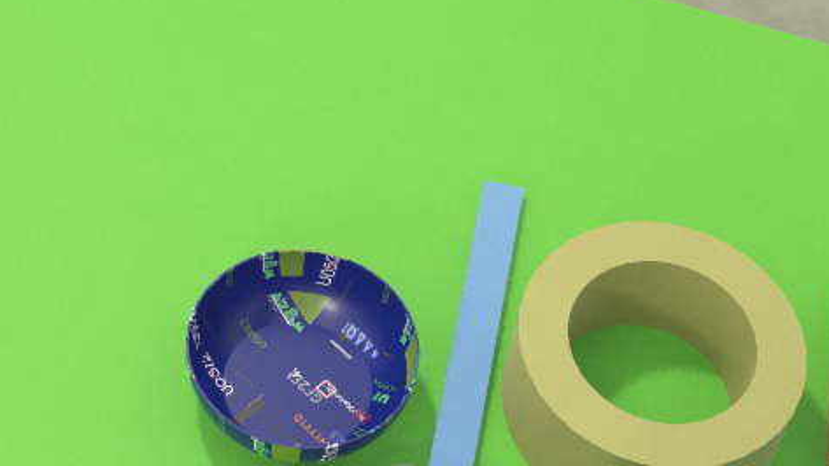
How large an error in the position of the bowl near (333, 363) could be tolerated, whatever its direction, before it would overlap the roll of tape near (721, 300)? approx. 38 mm
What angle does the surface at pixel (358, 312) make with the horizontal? approx. 52°
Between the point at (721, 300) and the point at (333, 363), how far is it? approx. 160 mm
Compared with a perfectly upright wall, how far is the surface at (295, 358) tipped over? approx. 90°
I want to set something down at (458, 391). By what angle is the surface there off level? approx. 0°
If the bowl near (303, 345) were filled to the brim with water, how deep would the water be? approx. 30 mm
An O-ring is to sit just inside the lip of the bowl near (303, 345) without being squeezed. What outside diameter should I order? approx. 91 mm
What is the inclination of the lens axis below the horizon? approx. 54°
